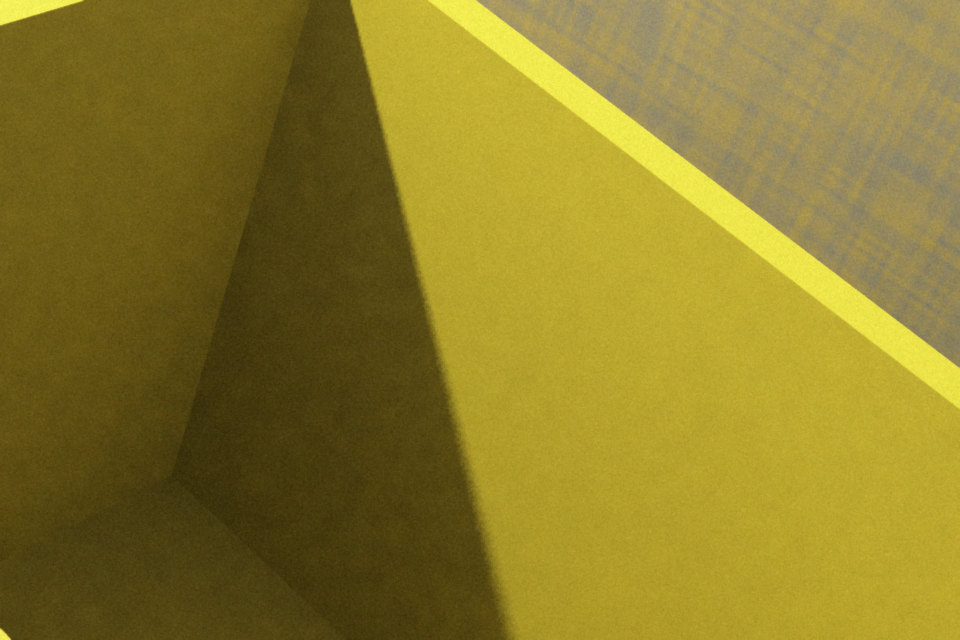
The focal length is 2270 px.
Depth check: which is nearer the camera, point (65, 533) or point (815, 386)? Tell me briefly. The nearer one is point (815, 386).
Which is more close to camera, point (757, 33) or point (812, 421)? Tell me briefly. I'd say point (812, 421).
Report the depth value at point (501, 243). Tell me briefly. Close to 478 millimeters.
